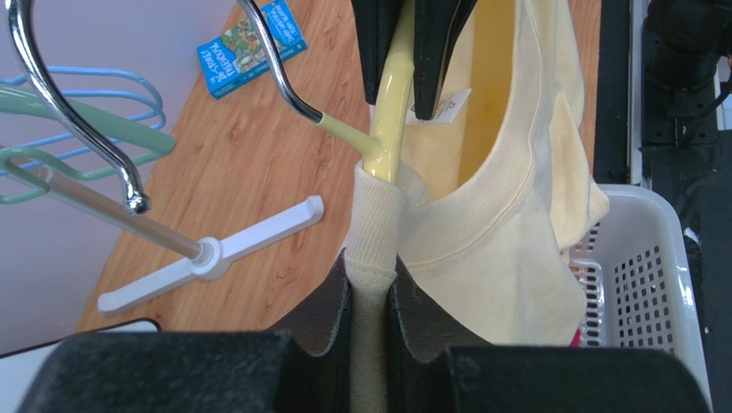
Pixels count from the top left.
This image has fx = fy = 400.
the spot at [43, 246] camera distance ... 582mm
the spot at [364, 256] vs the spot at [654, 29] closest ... the spot at [364, 256]
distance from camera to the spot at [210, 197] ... 650mm
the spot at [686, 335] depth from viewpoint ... 287mm
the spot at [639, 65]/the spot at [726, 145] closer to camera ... the spot at [726, 145]
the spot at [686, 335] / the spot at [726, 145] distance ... 263mm
